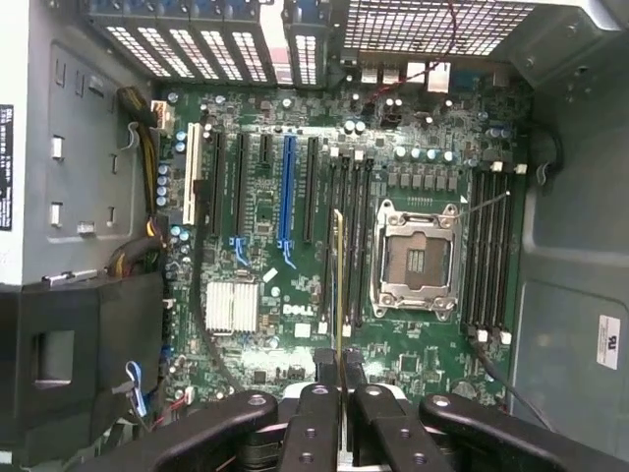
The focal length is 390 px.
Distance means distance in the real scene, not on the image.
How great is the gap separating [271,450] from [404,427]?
0.110 feet

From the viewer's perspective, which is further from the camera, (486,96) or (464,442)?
(486,96)

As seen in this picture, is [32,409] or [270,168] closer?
[32,409]

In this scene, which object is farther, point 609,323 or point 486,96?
point 486,96

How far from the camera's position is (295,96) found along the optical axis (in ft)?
1.12

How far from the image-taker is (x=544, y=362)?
30.2 cm

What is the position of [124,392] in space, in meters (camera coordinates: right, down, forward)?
(-0.122, 0.098, 0.247)

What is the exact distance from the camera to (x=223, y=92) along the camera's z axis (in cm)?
34.2

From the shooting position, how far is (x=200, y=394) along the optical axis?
35.2 cm

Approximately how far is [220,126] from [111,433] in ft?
0.87

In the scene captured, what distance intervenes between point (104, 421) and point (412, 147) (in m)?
0.31

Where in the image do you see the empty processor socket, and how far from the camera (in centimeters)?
(418,259), 34.3 centimeters

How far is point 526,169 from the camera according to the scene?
0.34 meters

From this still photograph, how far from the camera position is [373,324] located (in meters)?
0.35

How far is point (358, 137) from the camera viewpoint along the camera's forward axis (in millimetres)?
341

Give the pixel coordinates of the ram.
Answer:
(339, 285)

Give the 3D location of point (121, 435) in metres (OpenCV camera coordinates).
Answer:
(-0.153, 0.154, 0.304)

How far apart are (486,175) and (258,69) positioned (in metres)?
0.21

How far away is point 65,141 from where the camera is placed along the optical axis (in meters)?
0.23
